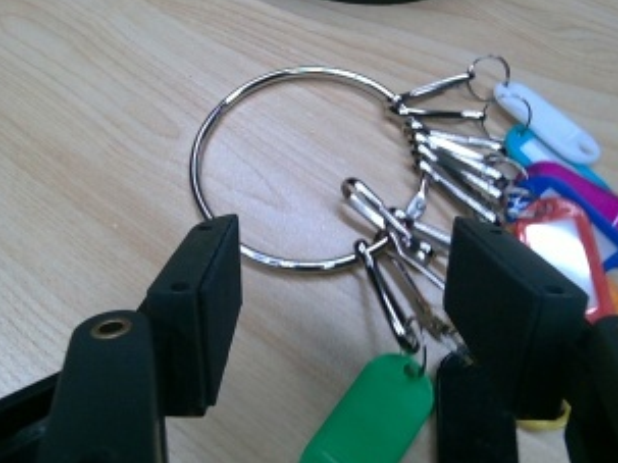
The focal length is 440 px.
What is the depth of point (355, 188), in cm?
14.5
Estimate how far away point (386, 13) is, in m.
0.201
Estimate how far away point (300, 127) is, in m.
0.168
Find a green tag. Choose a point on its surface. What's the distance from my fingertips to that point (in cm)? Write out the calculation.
Where the fingertips would meet: pixel (341, 268), depth ≈ 11.2 cm
Green tag: pixel (357, 447), depth ≈ 11.6 cm
Ahead = object depth − fingertip depth = 11.6 − 11.2 = 0.4 cm
Right of the fingertips ≈ 0.5 cm
Down from the fingertips ≈ 4.8 cm
Distance = √(ahead² + right² + down²) = √(0.4² + 0.5² + 4.8²) = 4.8 cm
